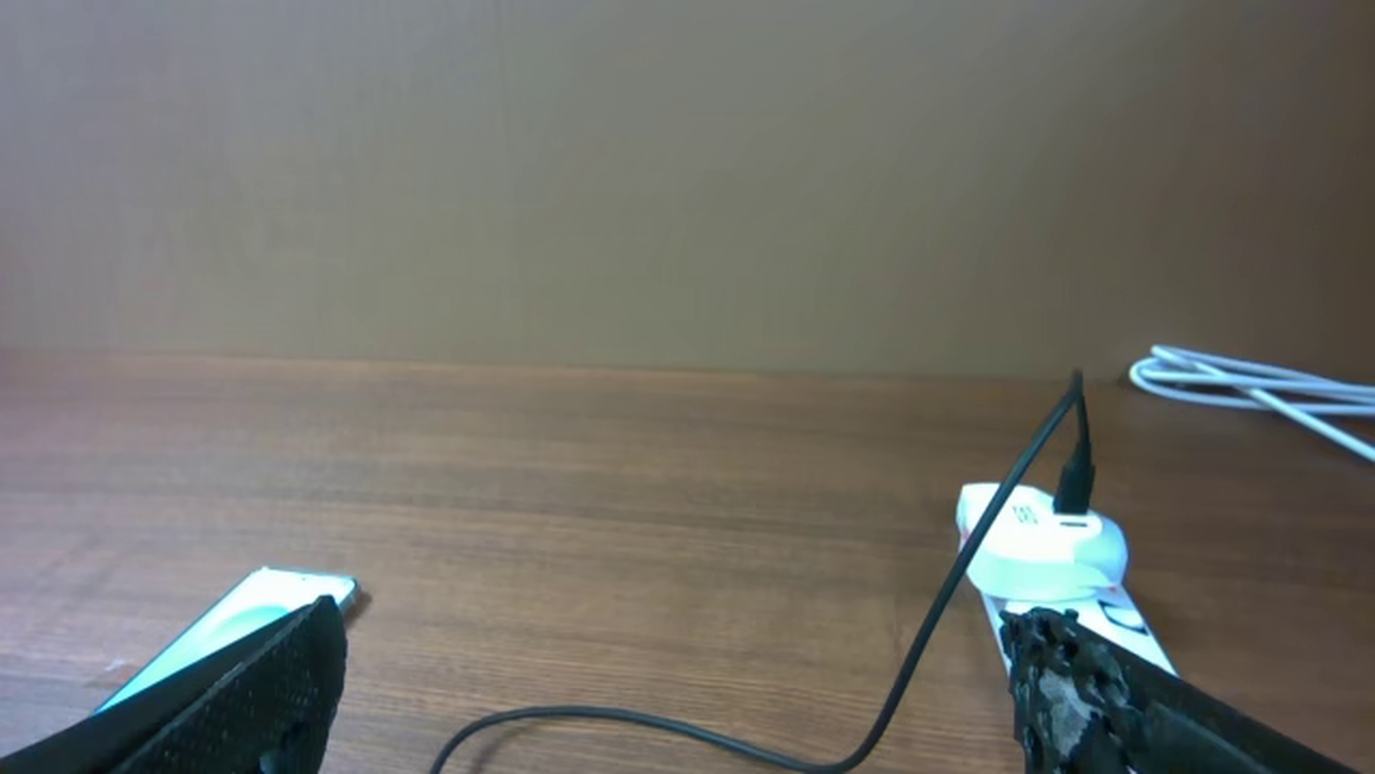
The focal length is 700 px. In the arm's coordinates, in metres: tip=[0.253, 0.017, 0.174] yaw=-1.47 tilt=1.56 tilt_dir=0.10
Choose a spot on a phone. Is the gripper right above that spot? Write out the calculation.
Phone: pixel (273, 592)
Spot straight below the gripper: below the image
Error right in the image ≈ -0.223 m
Error up in the image ≈ 0.217 m
Image right, in the arm's axes = (cos(yaw), sin(yaw)) = (cos(-1.47), sin(-1.47)) = (0.101, -0.995)
Image up, in the arm's axes = (-sin(yaw), cos(yaw)) = (0.995, 0.101)
Move = error right × image right + error up × image up = -0.223 × (0.101, -0.995) + 0.217 × (0.995, 0.101) = (0.193, 0.244) m
Target = tip + move = (0.253, 0.017) + (0.193, 0.244) = (0.446, 0.261) m
Distance to move = √(0.193² + 0.244²) = 0.311 m
Lined up (within 0.02 m)? 0.311 ≥ 0.02, so no
